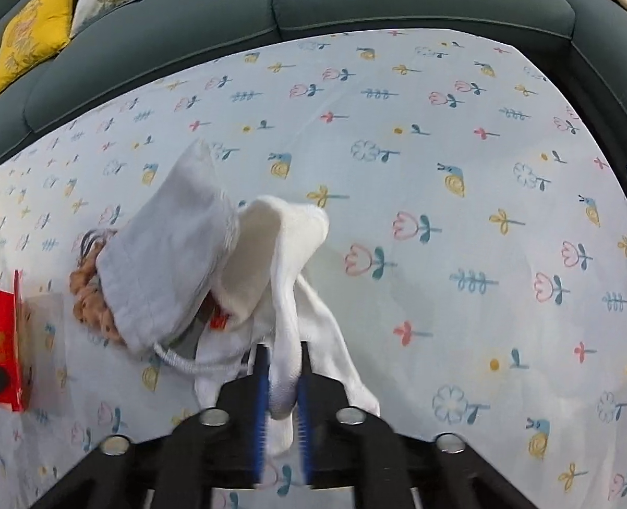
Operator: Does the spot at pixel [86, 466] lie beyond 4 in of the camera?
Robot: No
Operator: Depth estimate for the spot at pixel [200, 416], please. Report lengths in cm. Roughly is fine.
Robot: 7 cm, roughly.
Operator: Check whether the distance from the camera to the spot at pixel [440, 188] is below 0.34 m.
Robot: Yes
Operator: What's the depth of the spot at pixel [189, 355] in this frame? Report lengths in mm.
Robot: Looks like 141 mm.
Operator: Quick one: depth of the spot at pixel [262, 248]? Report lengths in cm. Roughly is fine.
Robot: Its depth is about 12 cm.
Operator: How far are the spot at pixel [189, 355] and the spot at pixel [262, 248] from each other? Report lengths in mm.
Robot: Around 67 mm.
